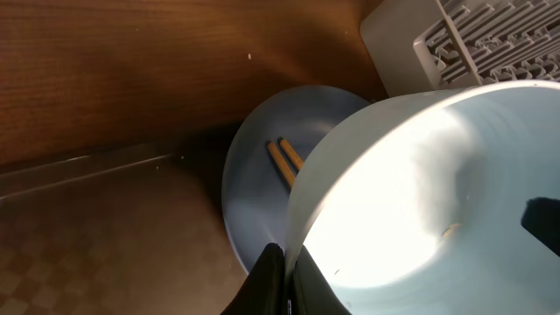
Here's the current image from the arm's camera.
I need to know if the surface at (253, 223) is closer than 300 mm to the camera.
Yes
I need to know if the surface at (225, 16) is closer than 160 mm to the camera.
No
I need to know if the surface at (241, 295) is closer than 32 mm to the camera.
No
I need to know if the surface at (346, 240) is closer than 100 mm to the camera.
No
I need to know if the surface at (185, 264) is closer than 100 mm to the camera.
No
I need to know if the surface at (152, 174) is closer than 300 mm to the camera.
Yes
